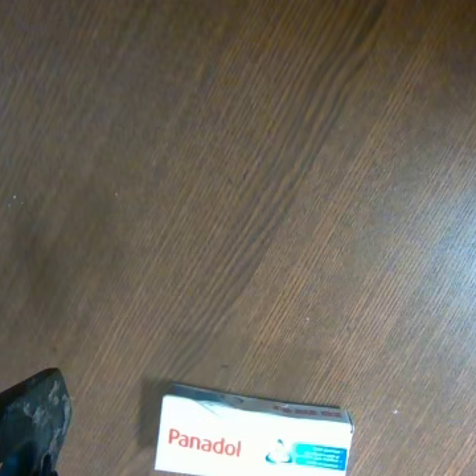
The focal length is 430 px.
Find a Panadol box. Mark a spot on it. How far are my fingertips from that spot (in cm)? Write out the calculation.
Where the fingertips would meet: at (274, 394), depth ≈ 9.5 cm
Panadol box: at (230, 434), depth ≈ 26.7 cm
Forward = object depth - fingertip depth = 26.7 - 9.5 = 17.2 cm
Right of the fingertips ≈ -2.8 cm
Down from the fingertips ≈ 8.9 cm
Distance = √(forward² + right² + down²) = √(17.2² + (-2.8)² + 8.9²) = 19.6 cm
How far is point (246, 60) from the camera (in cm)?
28.3
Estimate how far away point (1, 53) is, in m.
0.290
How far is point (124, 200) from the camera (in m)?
0.293
